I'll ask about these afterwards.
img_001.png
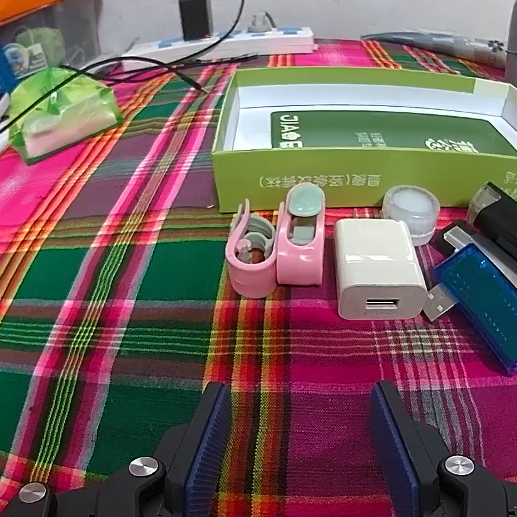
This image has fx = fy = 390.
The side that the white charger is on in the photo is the right.
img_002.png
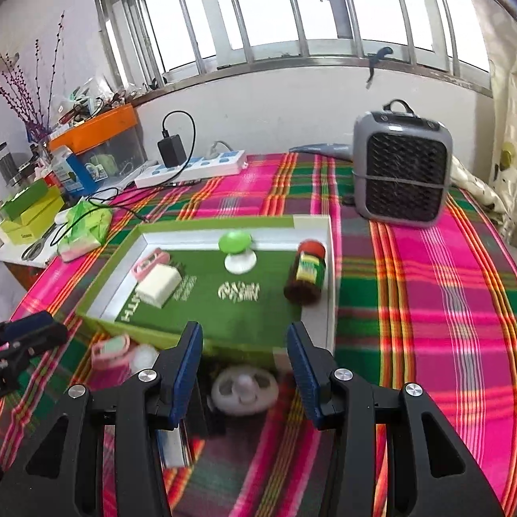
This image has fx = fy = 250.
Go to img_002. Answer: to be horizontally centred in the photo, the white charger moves right.
